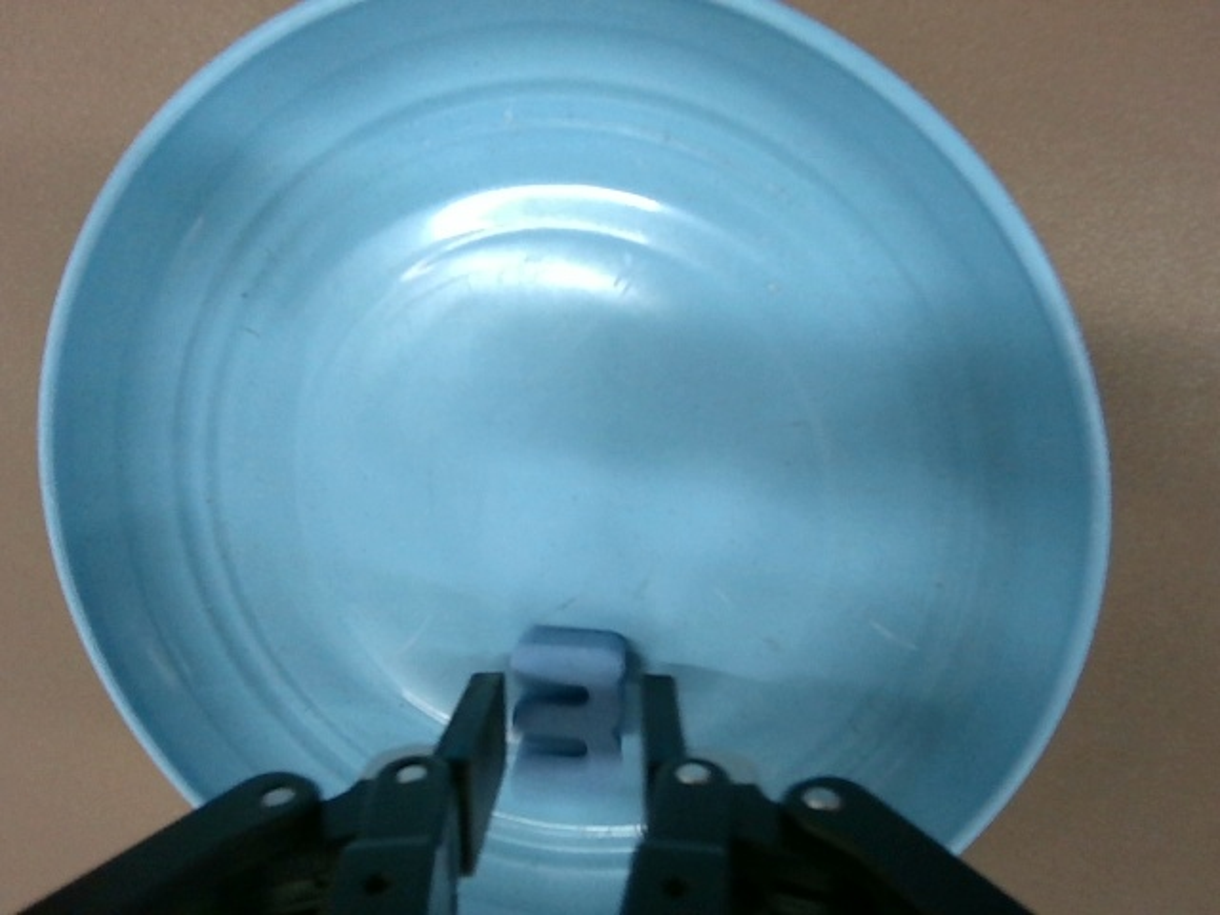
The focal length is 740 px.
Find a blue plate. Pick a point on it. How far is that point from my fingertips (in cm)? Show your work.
Where the fingertips would meet: at (569, 745), depth ≈ 16.4 cm
Blue plate: at (485, 319), depth ≈ 14.8 cm
Forward = object depth - fingertip depth = 14.8 - 16.4 = -1.6 cm
Right of the fingertips ≈ -1.6 cm
Down from the fingertips ≈ -9.1 cm
Straight-line distance = √(forward² + right² + down²) = √((-1.6)² + (-1.6)² + (-9.1)²) = 9.4 cm
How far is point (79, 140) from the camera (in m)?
0.15
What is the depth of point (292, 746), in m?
0.17
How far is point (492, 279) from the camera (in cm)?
14.5
